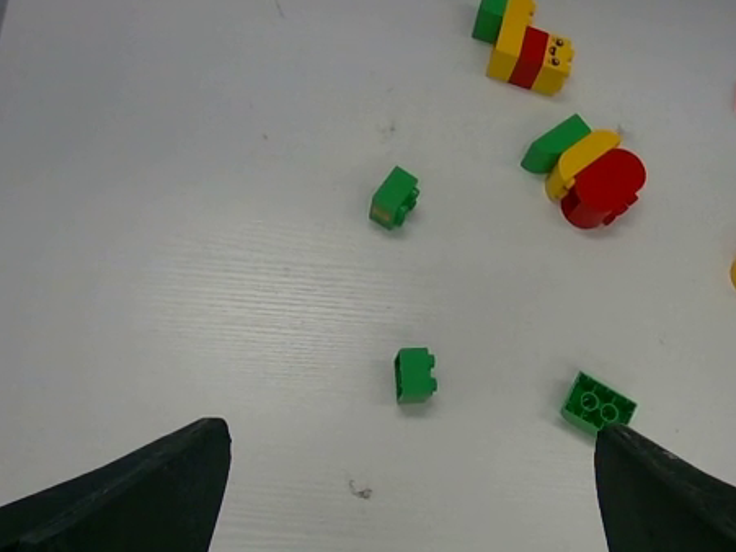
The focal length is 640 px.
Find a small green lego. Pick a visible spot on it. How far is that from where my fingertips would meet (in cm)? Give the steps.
Where the fingertips would meet: pixel (407, 433), depth ≈ 14.9 cm
Small green lego: pixel (591, 407), depth ≈ 44.0 cm
Forward = object depth − fingertip depth = 44.0 − 14.9 = 29.1 cm
Right of the fingertips ≈ 11.6 cm
Down from the fingertips ≈ 1.5 cm
Straight-line distance = √(forward² + right² + down²) = √(29.1² + 11.6² + 1.5²) = 31.4 cm
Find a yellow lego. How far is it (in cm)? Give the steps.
Position in the image: (594, 142)
Opposite edges: (547, 190), (610, 130)
Size in pixels = √((610 − 547)² + (190 − 130)²) = 87 px
Physical size ≈ 6.4 cm
Depth = focal length × physical size ÷ size in pixels = 640 × 6.4 ÷ 87 = 47.1 cm
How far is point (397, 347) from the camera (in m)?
0.446
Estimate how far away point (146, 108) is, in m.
0.458
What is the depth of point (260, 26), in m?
0.489
